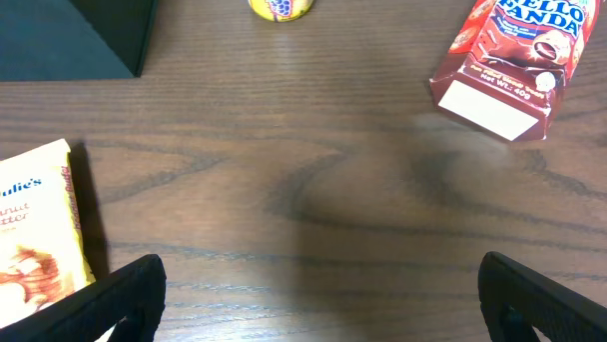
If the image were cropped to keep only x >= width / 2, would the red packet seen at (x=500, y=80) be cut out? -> no
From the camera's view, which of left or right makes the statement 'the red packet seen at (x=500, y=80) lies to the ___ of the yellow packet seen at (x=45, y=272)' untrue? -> left
